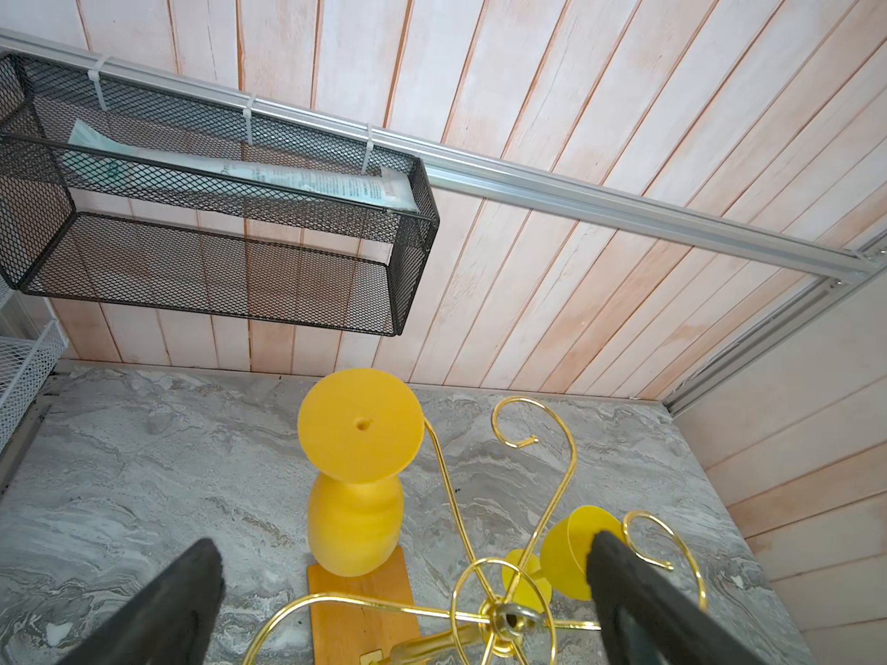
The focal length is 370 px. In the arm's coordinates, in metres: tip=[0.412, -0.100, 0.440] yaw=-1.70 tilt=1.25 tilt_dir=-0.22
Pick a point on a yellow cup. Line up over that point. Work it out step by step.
Yellow cup: at (567, 543)
Going straight down, the gripper lands: below the image
Offset right in the image ≈ 0.246 m
Offset up in the image ≈ 0.095 m
Image right, in the arm's axes = (cos(yaw), sin(yaw)) = (cos(-1.70), sin(-1.70)) = (-0.129, -0.992)
Image up, in the arm's axes = (-sin(yaw), cos(yaw)) = (0.992, -0.129)
Move = offset right × image right + offset up × image up = 0.246 × (-0.129, -0.992) + 0.095 × (0.992, -0.129) = (0.063, -0.256) m
Goal = tip + move = (0.412, -0.100) + (0.063, -0.256) = (0.475, -0.356) m
Length of the move = √(0.063² + (-0.256)²) = 0.264 m
Lined up before the move (within 0.02 m)? 0.264 ≥ 0.02, so no
